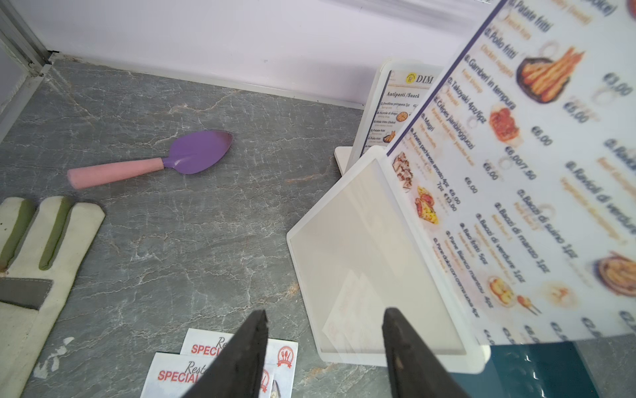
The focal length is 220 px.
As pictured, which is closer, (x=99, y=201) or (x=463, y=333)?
(x=463, y=333)

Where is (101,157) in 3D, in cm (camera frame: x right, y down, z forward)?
(-33.6, -5.5, 34.2)

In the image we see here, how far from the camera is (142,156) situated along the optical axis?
0.357 metres

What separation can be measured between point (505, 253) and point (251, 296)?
0.956ft

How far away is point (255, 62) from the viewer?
46.0cm

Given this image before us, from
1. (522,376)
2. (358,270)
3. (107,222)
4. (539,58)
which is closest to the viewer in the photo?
(539,58)

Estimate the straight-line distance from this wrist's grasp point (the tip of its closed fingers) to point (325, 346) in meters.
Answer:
0.242

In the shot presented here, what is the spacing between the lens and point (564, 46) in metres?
0.109

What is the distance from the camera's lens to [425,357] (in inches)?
2.67

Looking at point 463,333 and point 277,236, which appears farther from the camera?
point 277,236

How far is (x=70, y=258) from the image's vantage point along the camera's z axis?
27.6cm

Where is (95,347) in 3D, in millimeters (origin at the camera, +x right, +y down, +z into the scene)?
(-257, 162, 255)

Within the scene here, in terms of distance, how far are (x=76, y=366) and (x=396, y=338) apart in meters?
0.361

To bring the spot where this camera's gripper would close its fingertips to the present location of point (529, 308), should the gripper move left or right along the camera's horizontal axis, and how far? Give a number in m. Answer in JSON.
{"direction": "right", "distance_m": 0.118}

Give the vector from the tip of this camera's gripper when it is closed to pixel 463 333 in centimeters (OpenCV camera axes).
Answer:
(10.0, 3.9, 6.1)

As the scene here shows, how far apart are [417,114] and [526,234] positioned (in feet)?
0.339

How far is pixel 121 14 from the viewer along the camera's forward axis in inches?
15.00

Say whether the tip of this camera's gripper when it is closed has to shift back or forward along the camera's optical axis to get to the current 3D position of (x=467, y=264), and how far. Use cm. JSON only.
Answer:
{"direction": "forward", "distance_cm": 5.7}

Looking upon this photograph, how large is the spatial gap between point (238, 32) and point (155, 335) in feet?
1.536

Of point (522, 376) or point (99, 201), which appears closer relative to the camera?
point (99, 201)

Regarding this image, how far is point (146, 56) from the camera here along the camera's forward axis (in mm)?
436

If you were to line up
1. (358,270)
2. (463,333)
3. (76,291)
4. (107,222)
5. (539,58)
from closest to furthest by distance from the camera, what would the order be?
(539,58), (463,333), (358,270), (76,291), (107,222)

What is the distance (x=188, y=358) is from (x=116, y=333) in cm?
8.8

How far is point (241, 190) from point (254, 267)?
0.122 meters

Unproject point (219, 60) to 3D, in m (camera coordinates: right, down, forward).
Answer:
(-0.205, -0.257, 0.452)

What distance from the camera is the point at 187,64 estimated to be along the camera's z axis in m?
0.452

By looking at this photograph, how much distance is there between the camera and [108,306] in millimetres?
272
